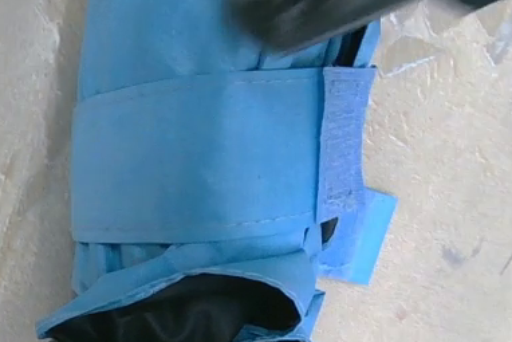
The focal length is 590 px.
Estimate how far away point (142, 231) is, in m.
0.114
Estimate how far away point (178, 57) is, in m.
0.106
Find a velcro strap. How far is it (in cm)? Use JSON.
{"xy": [217, 154], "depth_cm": 10.7}
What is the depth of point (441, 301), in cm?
21.8
